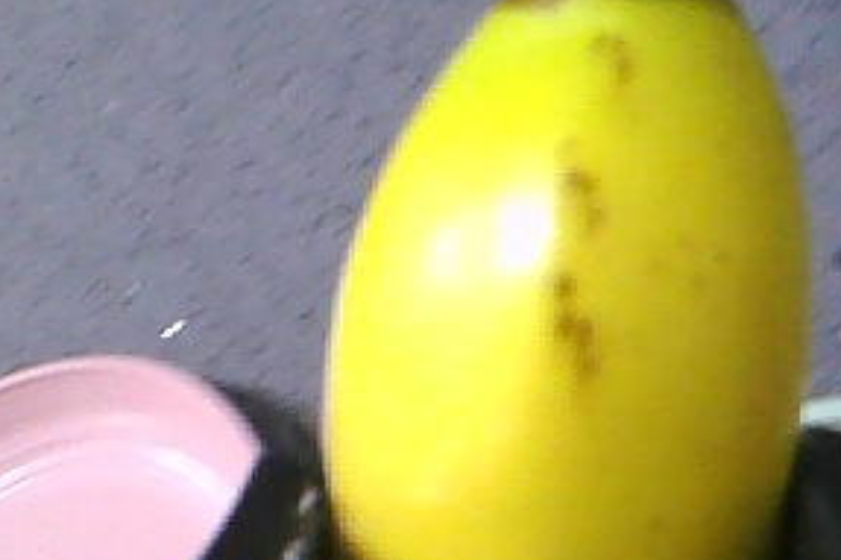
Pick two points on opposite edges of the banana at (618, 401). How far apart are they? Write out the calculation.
True span ≈ 3.2 cm
Endpoints: (326, 389), (794, 409)
Apparent span = √((794 - 326)² + (409 - 389)²) = 468 px
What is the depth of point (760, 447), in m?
0.094
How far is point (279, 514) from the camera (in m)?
0.096
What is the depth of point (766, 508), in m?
0.096
